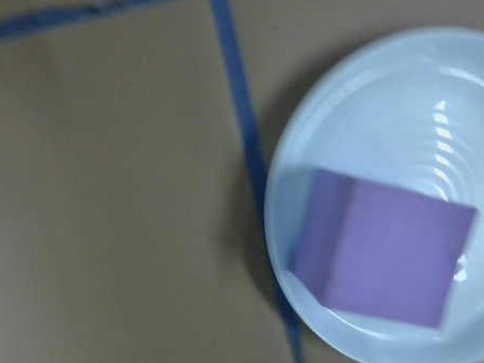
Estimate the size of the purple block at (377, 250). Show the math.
Real span ≈ 7.8 cm
Edges: (302, 232), (454, 270)
Span in the image = sqrt((454 - 302)^2 + (270 - 232)^2) = 157 px
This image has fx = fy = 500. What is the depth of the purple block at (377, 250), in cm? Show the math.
Distance = focal length * real span / span in the image = 500 * 7.8 / 157 = 24.8 cm
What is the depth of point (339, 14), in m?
0.273
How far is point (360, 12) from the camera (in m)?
0.273
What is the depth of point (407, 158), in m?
0.287
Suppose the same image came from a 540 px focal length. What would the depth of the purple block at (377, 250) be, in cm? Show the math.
Distance = focal length * real span / span in the image = 540 * 7.8 / 157 = 26.8 cm
